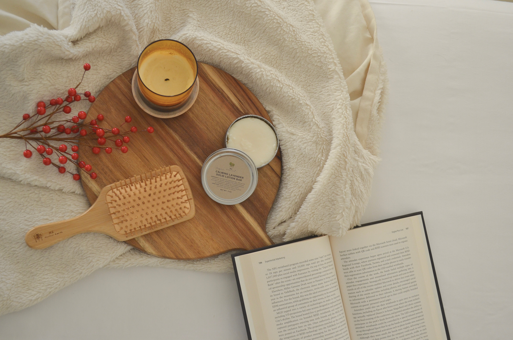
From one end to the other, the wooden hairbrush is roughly 23 centimeters.
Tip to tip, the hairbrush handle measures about 11 centimeters.
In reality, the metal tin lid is 8 centimeters wide.
